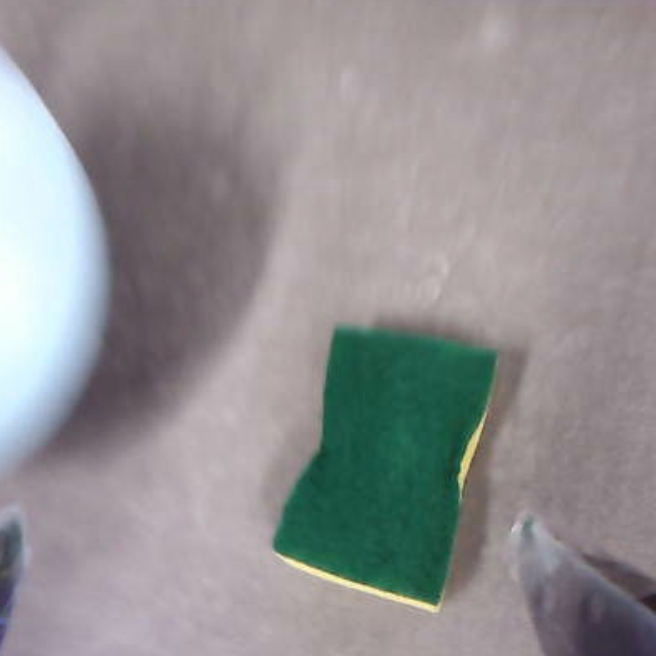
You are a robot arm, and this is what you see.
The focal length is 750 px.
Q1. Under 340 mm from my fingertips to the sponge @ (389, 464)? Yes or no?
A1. Yes.

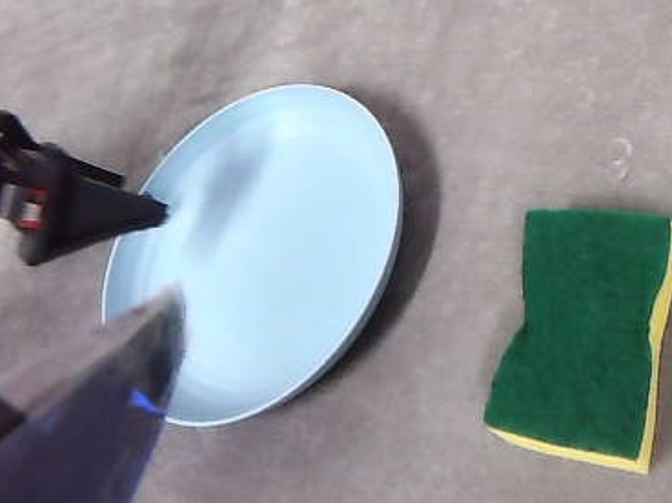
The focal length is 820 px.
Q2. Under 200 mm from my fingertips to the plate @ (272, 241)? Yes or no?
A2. No.

